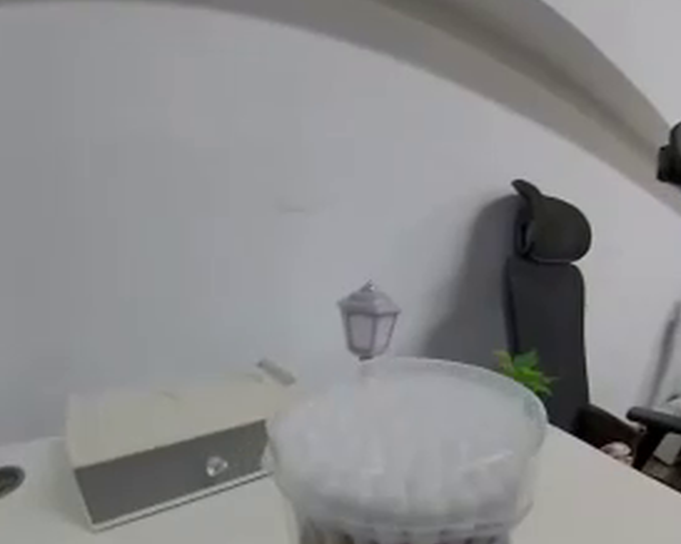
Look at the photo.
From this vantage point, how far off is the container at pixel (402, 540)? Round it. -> The camera is 5 centimetres from the container at pixel (402, 540).
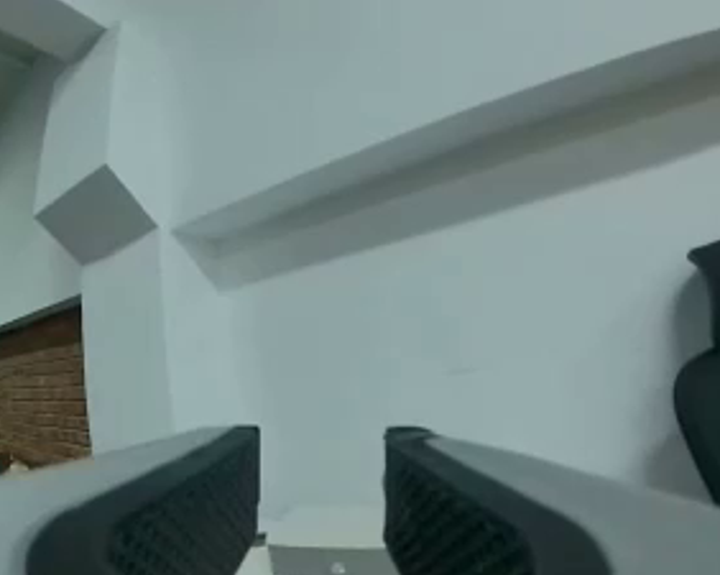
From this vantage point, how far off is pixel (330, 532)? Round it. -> The camera is 61 centimetres from pixel (330, 532).
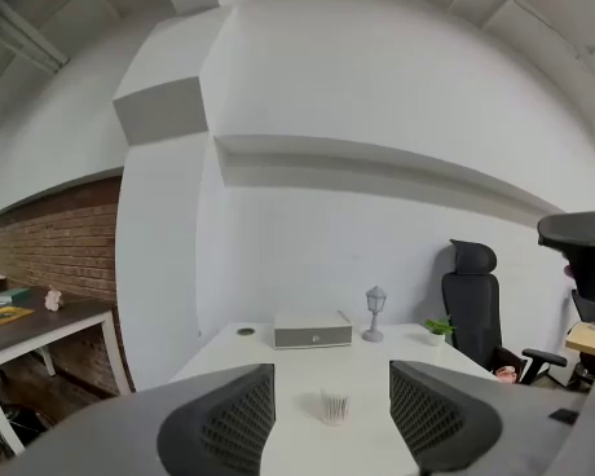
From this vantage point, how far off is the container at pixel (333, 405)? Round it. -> The camera is 24 centimetres from the container at pixel (333, 405).
